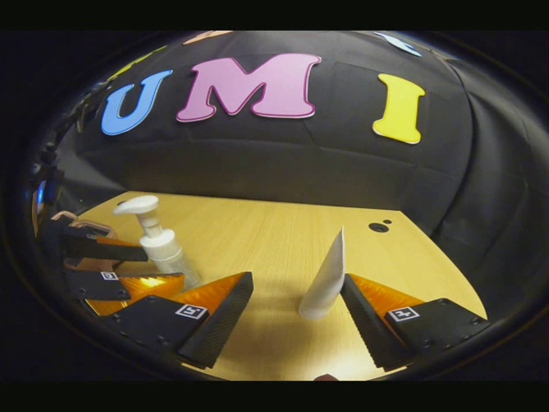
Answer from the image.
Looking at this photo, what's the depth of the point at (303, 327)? 16.3 cm.
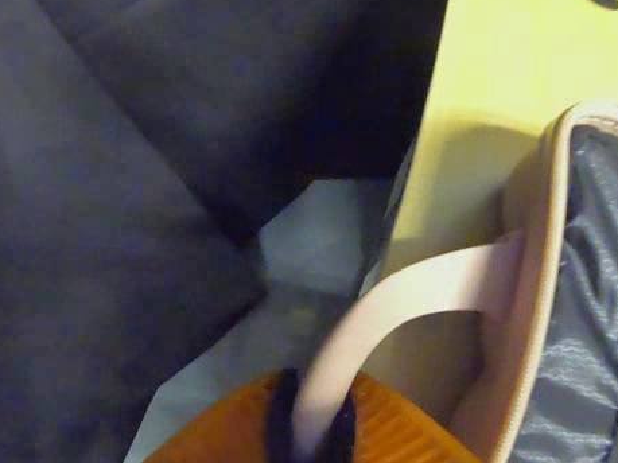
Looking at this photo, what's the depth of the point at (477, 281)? 14.5 cm.
